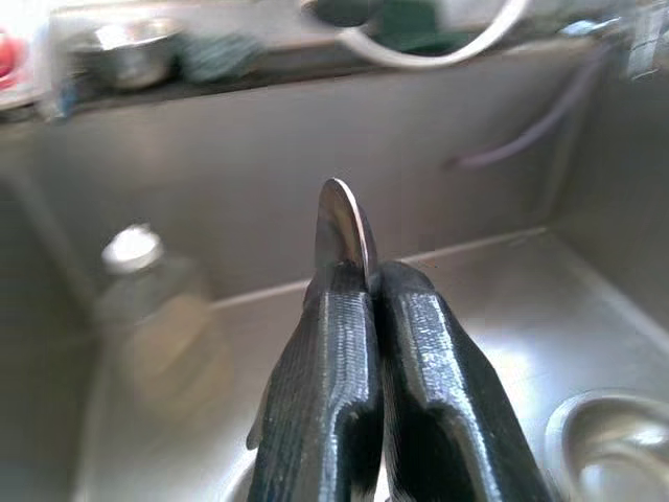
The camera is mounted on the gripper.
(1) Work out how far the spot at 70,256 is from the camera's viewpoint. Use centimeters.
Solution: About 34.7 centimeters.
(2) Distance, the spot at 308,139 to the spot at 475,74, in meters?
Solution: approx 0.165 meters
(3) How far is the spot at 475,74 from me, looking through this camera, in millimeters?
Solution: I'd estimate 376 millimeters.
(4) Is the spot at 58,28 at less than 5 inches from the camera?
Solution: No
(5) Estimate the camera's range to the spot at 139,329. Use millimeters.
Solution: That's 305 millimeters.
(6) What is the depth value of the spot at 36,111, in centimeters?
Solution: Maybe 29.2 centimeters.
